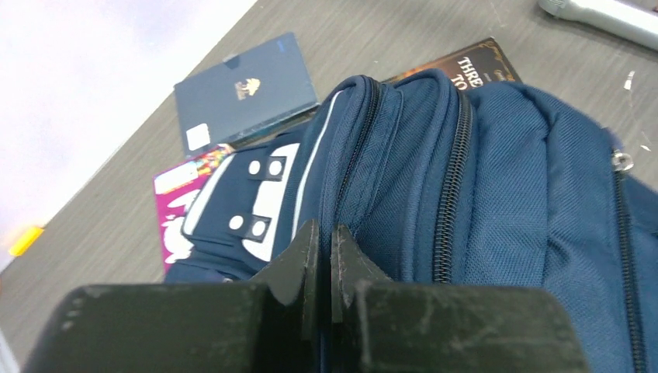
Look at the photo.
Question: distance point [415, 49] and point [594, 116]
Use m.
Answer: Close to 0.244 meters.

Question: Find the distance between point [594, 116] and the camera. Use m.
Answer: The depth is 0.404 meters.

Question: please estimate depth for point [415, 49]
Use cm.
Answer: I'd say 48.9 centimeters.

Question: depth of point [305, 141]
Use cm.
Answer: It's about 17.3 centimeters away.

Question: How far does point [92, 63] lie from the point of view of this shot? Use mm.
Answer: It's roughly 485 millimeters from the lens.

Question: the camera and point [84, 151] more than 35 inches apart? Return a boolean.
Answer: False

